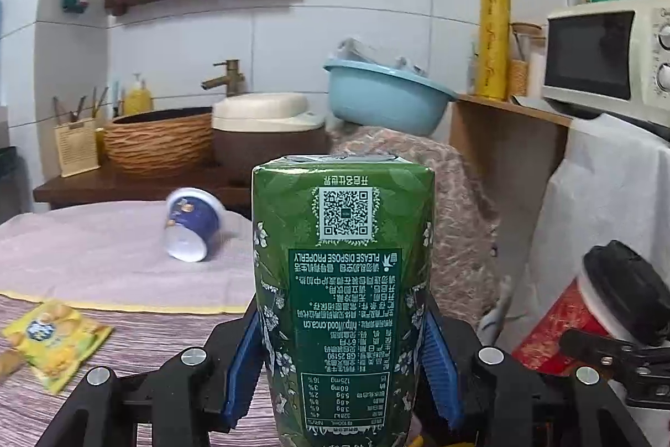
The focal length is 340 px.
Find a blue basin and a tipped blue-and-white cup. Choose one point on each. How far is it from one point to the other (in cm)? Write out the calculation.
Blue basin: pixel (387, 93), depth ~ 72.3 cm
Tipped blue-and-white cup: pixel (190, 230), depth ~ 38.6 cm
Offset across the image ~ 39.7 cm
Depth offset = 72.3 - 38.6 = 33.7 cm
Straight-line distance = sqrt(offset across the image**2 + depth offset**2) = sqrt(39.7**2 + 33.7**2) = 52.1 cm
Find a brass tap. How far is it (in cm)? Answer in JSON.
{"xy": [226, 80], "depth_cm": 95.4}
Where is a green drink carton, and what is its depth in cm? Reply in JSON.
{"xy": [342, 309], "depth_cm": 8.6}
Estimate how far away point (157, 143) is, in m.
0.690
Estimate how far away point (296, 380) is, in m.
0.090
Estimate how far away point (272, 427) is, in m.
0.211
